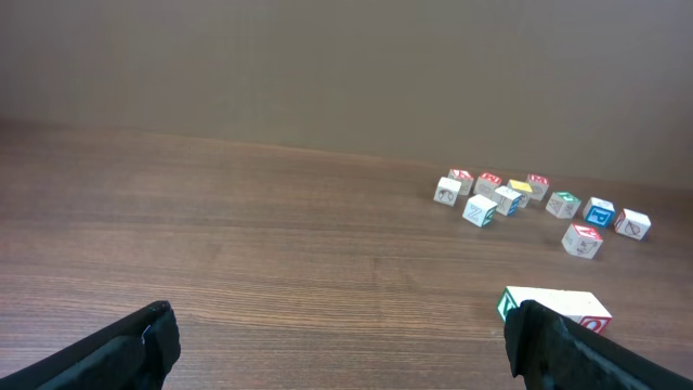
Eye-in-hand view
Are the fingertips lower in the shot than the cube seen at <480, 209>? yes
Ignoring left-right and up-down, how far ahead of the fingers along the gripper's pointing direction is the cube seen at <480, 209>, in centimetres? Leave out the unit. 34.3
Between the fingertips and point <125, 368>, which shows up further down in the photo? point <125, 368>
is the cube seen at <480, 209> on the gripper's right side yes
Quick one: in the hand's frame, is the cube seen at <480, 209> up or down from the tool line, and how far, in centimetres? 15.1 down
